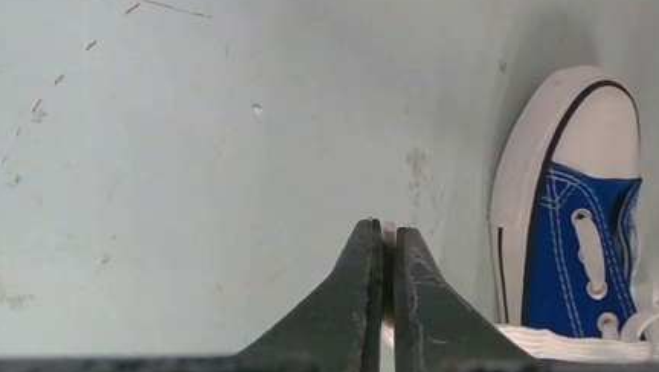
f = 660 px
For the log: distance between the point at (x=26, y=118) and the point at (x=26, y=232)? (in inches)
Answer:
The distance is about 1.5 inches.
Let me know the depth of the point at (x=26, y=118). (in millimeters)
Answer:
It's roughly 224 millimeters from the lens.
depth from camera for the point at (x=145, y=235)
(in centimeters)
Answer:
The camera is 24.6 centimeters from the point at (x=145, y=235).
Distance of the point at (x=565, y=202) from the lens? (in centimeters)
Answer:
It's 29.7 centimeters away.
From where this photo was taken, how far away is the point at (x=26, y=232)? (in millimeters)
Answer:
Estimated at 227 millimeters.
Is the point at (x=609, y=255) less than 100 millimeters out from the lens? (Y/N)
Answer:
N
